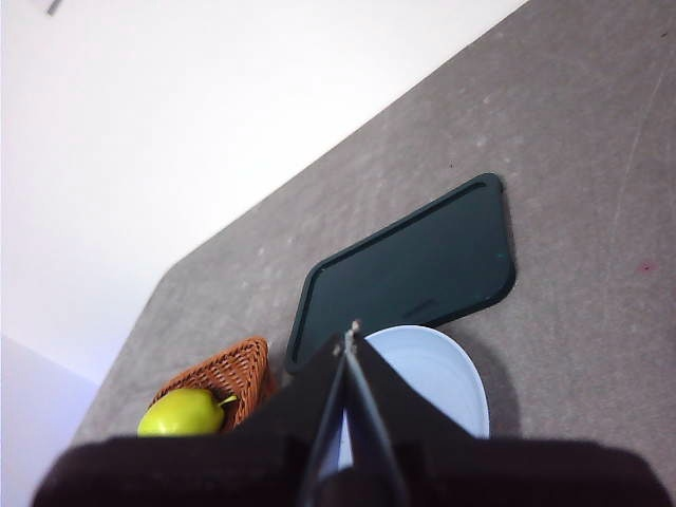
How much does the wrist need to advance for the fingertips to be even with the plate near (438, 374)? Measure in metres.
about 0.208 m
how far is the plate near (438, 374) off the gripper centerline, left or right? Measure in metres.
right: 0.072 m
